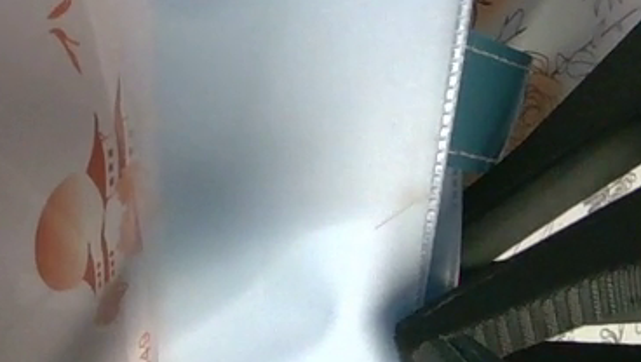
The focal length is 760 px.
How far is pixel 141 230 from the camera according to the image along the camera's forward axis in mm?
89

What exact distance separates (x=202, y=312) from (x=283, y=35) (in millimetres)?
39

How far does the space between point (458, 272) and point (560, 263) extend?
0.063 ft

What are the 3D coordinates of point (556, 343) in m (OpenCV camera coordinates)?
(0.038, 0.026, 0.137)

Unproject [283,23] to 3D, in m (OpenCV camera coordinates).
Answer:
(-0.005, -0.020, 0.093)

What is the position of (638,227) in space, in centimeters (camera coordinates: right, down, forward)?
(4.4, 0.6, 11.7)

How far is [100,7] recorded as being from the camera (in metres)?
0.075

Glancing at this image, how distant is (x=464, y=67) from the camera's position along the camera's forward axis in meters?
0.119

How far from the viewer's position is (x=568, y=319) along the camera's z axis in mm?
123

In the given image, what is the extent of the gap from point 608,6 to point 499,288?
81 mm

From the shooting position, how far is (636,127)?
13.2 cm

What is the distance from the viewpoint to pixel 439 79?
0.113m

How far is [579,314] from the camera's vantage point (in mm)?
122

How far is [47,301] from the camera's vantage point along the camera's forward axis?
77mm

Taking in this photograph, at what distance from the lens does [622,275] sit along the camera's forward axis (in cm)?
11.6

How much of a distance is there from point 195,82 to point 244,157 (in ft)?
0.044

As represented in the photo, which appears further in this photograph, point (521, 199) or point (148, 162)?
point (521, 199)

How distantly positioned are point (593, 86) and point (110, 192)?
90 mm

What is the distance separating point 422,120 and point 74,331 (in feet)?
0.193
